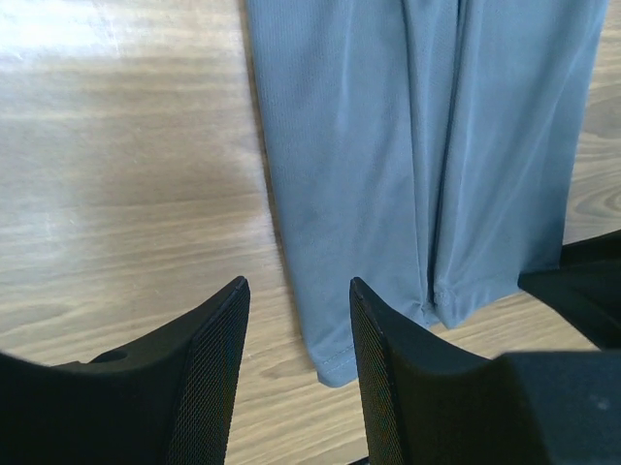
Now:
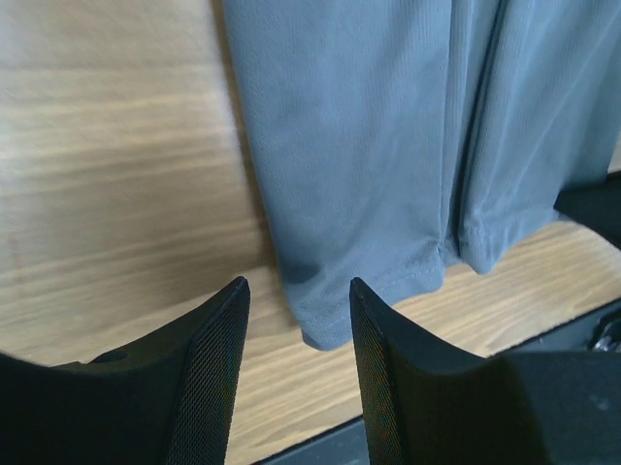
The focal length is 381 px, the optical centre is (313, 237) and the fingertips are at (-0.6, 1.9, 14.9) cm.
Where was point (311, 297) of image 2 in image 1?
[324, 344]
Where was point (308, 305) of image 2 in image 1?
[321, 351]
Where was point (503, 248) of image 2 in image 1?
[470, 310]
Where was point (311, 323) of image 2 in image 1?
[324, 364]
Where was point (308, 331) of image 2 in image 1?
[321, 371]
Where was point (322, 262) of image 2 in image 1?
[332, 317]
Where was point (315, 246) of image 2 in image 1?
[326, 306]
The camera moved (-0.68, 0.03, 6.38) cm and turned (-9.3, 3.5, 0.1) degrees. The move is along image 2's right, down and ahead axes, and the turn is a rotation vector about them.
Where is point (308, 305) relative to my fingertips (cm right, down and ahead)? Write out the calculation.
Same point in image 1: (321, 351)
Lens distortion: small
With the camera's turn undone = (321, 351) rotated by (9.3, -3.5, -0.1) degrees = (298, 286)
Parallax in y = 286 - 305 = -19 px
Pixels from centre = 286 - 237 = 49 px
Depth = (focal length * move down - pixels from centre * move ahead) / parallax = (381 * 0.03 - 49 * 6.38) / (-19) = (11.43 - 312.62) / (-19) = -301.19 / (-19) = 15.9 cm
Right of the camera = (x - centre x) * depth / focal length = (308 - 313) * 15.9 / 381 = -0.2 cm
Down from the camera = (y - centre y) * depth / focal length = (305 - 237) * 15.9 / 381 = 2.8 cm
From the fingertips = (right, down, depth) - fingertips = (-0.2, 2.8, 15.9) - (-0.6, 1.9, 14.9) = (0.4, 0.9, 1.0) cm
Between the fingers? maybe
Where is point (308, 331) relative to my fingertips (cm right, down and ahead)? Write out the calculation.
Same point in image 1: (321, 371)
Lens distortion: small
With the camera's turn undone = (321, 371) rotated by (9.3, -3.5, -0.1) degrees = (298, 305)
Parallax in y = 305 - 331 = -26 px
Pixels from centre = 305 - 237 = 68 px
Depth = (focal length * move down - pixels from centre * move ahead) / parallax = (381 * 0.03 - 68 * 6.38) / (-26) = (11.43 - 433.84) / (-26) = -422.41 / (-26) = 16.2 cm
Right of the camera = (x - centre x) * depth / focal length = (308 - 313) * 16.2 / 381 = -0.2 cm
Down from the camera = (y - centre y) * depth / focal length = (331 - 237) * 16.2 / 381 = 4.0 cm
From the fingertips = (right, down, depth) - fingertips = (-0.2, 4.0, 16.2) - (-0.6, 1.9, 14.9) = (0.4, 2.1, 1.3) cm
Between the fingers? no
